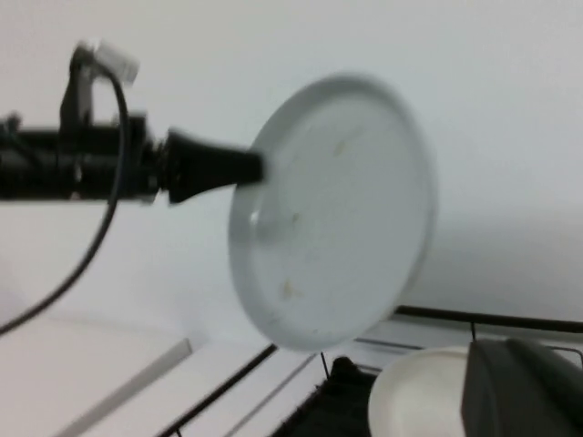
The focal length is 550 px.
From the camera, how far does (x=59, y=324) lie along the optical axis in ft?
3.351

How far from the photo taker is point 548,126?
48.5cm

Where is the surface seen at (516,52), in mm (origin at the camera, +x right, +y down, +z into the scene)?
(201, -149, 477)

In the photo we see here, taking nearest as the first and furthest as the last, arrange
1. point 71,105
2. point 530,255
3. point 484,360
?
point 484,360 → point 71,105 → point 530,255

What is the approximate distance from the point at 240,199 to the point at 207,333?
45.1cm

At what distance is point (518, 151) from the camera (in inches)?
19.96

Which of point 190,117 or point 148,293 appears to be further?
point 148,293

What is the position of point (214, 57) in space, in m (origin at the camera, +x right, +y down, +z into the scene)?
(-0.083, -0.202, 0.663)

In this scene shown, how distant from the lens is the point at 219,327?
2.815ft

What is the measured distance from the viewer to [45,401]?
0.800 m

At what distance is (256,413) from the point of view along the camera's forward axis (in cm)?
64.8

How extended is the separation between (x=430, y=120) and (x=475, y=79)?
0.059 metres

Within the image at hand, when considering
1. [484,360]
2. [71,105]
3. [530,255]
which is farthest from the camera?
[530,255]

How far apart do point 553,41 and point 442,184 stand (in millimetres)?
166

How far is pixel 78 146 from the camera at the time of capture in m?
0.373

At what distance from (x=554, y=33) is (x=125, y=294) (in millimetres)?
832

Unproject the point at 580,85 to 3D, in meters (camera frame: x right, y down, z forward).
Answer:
(0.248, -0.117, 0.461)

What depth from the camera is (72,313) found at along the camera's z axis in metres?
1.088

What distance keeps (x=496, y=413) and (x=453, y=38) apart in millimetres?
474

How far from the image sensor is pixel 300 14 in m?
0.575

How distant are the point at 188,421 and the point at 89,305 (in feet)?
1.918

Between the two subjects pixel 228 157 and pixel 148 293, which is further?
pixel 148 293

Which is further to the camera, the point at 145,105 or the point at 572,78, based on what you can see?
the point at 145,105
